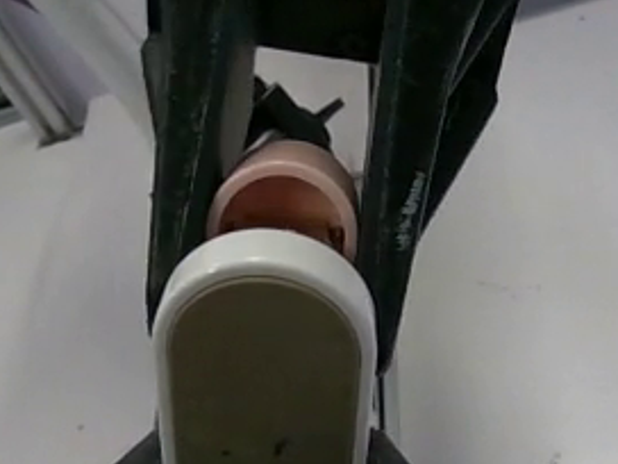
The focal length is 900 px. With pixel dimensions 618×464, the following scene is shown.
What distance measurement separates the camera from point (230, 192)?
5.12 inches

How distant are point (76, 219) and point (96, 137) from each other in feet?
0.348

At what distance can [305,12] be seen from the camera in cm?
18.1

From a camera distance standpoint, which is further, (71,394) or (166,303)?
(71,394)

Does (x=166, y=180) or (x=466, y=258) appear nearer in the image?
(x=166, y=180)

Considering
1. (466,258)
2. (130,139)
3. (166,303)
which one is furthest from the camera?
(130,139)

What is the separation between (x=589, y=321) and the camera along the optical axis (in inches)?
19.94

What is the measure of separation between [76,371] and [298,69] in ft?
1.028

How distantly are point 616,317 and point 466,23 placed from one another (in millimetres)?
410

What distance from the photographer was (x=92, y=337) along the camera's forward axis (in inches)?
25.27

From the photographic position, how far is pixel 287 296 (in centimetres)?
10.1

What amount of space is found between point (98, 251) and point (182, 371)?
62.0cm

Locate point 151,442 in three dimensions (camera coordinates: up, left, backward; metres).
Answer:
(-0.031, 0.024, -0.131)

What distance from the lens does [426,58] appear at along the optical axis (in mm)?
129

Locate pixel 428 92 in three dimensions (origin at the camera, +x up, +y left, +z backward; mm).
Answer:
(19, -17, -129)

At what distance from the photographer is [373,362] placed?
0.347ft

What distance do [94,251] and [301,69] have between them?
0.228 meters

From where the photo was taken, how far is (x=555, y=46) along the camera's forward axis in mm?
689

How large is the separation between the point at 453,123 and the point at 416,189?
47 mm

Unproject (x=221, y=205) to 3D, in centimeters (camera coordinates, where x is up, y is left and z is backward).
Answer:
(0.4, 1.3, -13.0)

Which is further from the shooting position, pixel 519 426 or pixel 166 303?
pixel 519 426

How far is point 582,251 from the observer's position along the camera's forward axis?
544 mm

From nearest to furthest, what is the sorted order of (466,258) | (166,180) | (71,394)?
(166,180) < (466,258) < (71,394)
